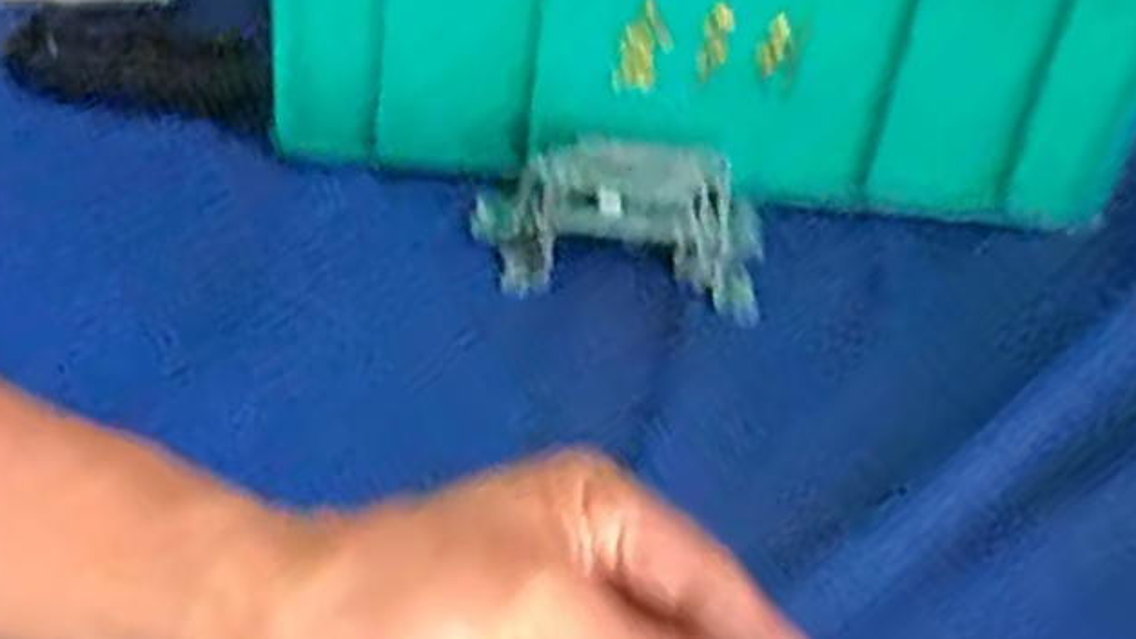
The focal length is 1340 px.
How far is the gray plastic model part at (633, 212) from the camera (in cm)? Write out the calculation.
Opposite edges: (471, 209), (762, 244)
Real size ~ 12.6 cm
Size in pixels = sqrt((762 - 471)**2 + (244 - 209)**2) = 293 px
Distance = focal length * real size / size in pixels = 1340 * 12.6 / 293 = 57.6 cm
